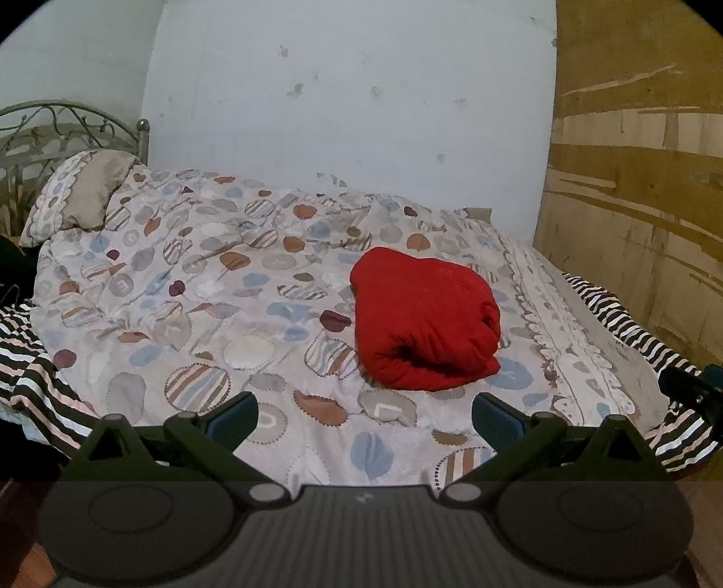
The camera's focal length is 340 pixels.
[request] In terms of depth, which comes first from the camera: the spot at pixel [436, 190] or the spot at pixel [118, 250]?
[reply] the spot at pixel [118, 250]
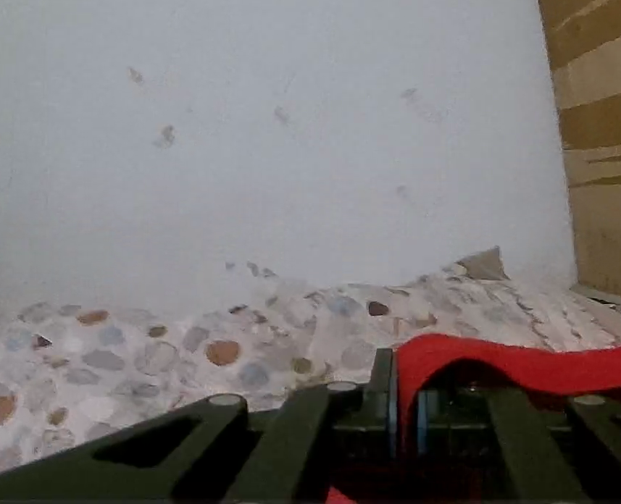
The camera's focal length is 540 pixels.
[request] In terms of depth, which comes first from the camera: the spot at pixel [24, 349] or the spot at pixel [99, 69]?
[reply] the spot at pixel [24, 349]
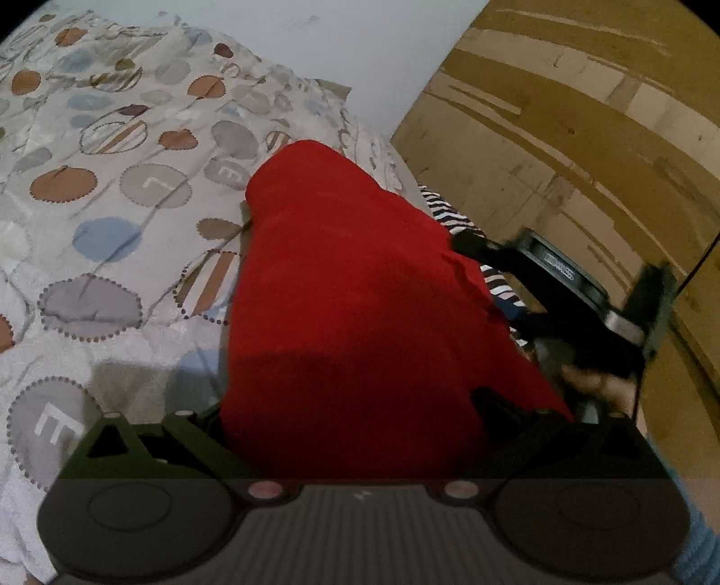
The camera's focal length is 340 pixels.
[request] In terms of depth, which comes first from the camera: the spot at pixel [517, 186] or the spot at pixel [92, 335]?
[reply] the spot at pixel [92, 335]
